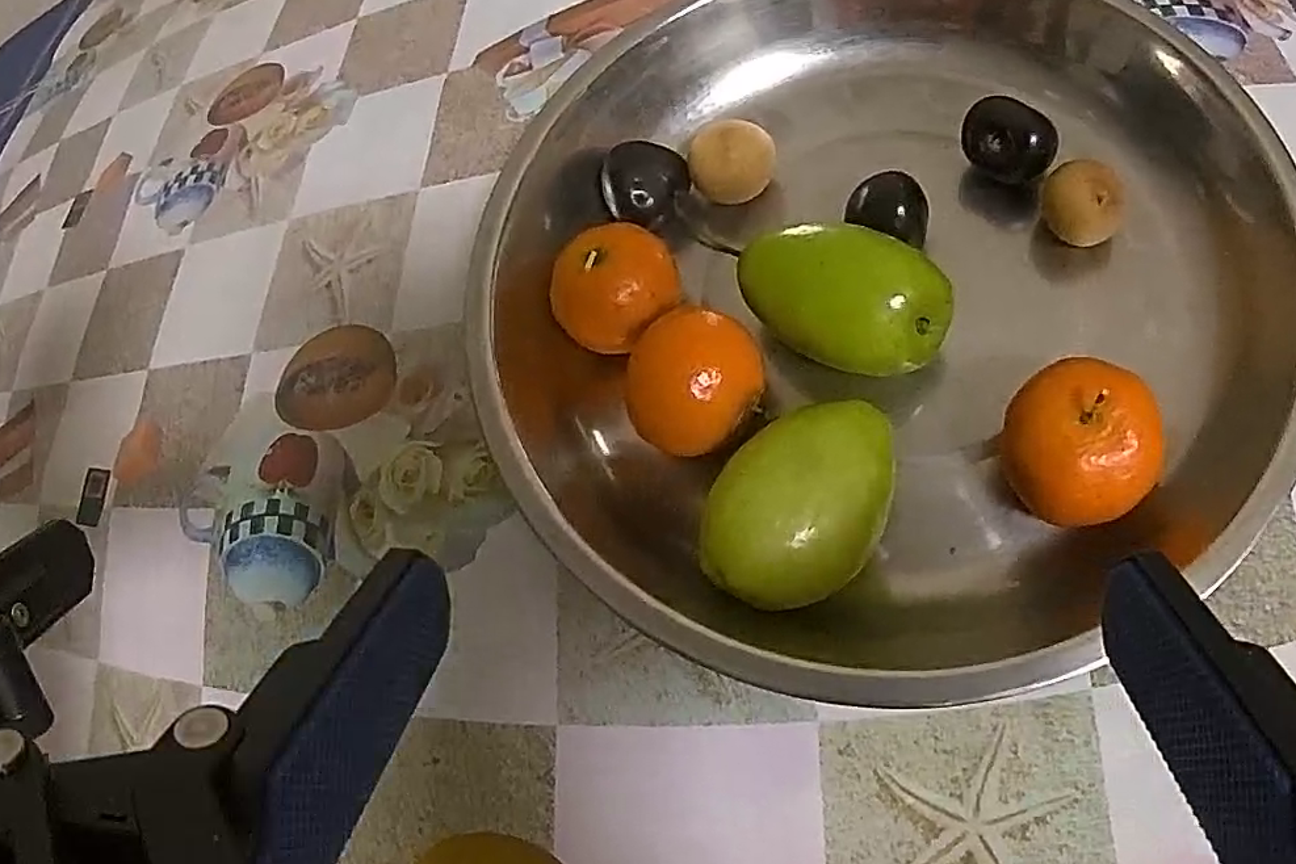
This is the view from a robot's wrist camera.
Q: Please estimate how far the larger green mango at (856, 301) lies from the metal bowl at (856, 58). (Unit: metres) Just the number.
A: 0.115
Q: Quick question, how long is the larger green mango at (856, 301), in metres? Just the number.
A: 0.056
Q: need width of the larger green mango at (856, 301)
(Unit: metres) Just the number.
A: 0.036
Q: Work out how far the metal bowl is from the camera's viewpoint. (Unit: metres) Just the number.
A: 0.267
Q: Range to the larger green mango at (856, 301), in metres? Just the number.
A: 0.193
